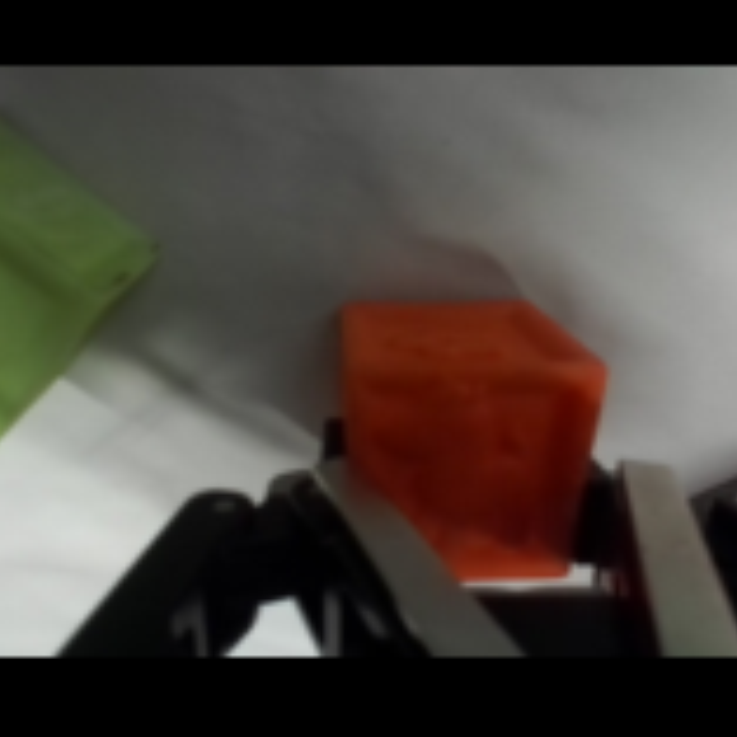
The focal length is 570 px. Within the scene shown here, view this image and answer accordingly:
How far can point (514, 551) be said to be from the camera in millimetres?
126

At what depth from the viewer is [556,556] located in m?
0.127

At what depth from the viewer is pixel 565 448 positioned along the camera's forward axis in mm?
120

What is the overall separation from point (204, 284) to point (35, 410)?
6.9cm

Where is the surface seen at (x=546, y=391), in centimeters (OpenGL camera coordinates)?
(3.6, -0.5, -11.7)

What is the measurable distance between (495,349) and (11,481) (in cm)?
15.9

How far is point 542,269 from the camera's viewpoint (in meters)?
0.164

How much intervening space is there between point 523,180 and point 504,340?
0.167ft

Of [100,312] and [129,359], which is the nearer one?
[100,312]

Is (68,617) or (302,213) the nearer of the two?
(302,213)

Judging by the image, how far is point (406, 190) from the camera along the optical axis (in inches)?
6.03

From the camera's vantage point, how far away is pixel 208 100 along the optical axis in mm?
141

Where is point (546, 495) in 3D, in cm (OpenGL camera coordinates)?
(3.8, -2.7, -12.3)

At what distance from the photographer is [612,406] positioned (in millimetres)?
182

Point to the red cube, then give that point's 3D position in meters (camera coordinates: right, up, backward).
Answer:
(467,429), at (0.020, -0.012, -0.117)

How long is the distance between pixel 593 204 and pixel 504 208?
0.024 metres

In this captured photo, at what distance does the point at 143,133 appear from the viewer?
5.63 inches

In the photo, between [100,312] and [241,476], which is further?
[241,476]
